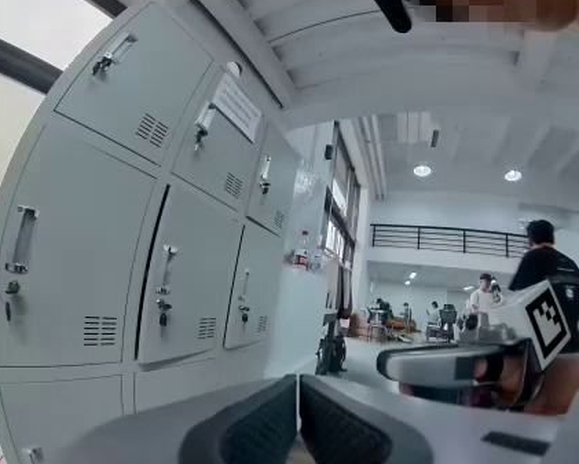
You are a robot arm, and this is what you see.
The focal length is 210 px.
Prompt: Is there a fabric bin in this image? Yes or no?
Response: No

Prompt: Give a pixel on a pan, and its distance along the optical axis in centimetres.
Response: I can't find the pan in this picture.

